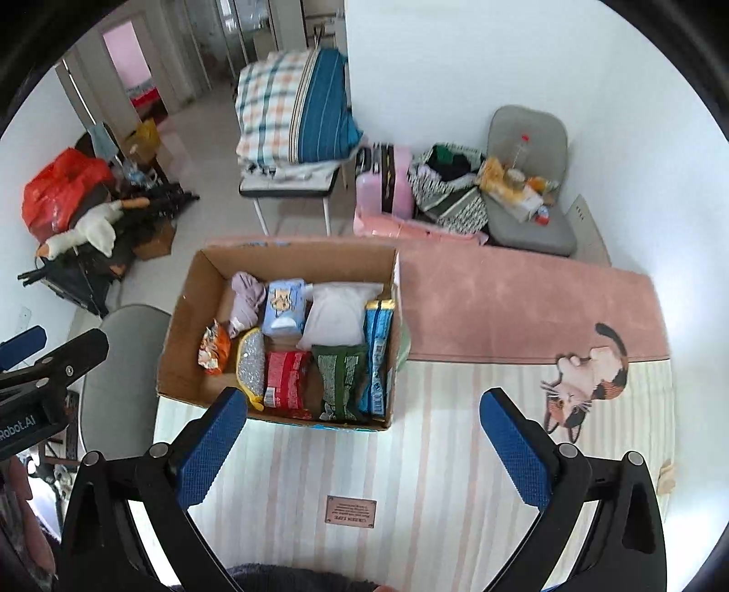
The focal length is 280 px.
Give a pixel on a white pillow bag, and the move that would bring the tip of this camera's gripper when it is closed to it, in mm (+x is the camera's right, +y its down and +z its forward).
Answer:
(340, 314), offset (-37, -25, 276)

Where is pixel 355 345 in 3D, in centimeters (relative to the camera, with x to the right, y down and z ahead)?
(-1.4, 5.5, 39.7)

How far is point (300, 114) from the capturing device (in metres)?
0.886

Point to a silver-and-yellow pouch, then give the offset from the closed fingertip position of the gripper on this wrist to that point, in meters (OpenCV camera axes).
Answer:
[252,367], offset (-0.173, 0.055, 0.269)

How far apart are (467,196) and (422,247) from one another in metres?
0.640

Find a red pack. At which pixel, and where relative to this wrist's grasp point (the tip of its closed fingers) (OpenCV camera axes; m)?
(286, 378), offset (-0.117, 0.069, 0.265)

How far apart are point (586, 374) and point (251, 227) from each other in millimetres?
1677

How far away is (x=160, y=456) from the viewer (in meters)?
0.061

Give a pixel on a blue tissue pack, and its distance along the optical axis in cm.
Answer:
[285, 305], 45.2 cm

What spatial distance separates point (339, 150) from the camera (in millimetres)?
979

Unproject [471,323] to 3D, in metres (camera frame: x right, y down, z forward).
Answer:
(0.184, 0.028, 0.460)

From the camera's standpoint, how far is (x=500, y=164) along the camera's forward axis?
95.9 cm

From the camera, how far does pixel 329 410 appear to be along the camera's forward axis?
370 mm

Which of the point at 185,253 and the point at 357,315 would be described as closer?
the point at 357,315

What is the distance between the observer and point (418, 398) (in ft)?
1.354

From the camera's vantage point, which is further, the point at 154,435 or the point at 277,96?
the point at 277,96

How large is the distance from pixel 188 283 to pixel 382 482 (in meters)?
0.441

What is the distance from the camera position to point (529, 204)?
87.1 centimetres

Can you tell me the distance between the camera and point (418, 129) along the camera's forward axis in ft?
3.266

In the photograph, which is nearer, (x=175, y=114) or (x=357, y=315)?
(x=357, y=315)

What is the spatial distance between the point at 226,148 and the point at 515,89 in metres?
2.313

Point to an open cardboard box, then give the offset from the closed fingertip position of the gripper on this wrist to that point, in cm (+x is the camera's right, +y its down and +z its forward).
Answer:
(182,314), offset (-29.7, -2.4, 25.8)

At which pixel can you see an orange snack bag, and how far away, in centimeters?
[213,349], 40.5 centimeters
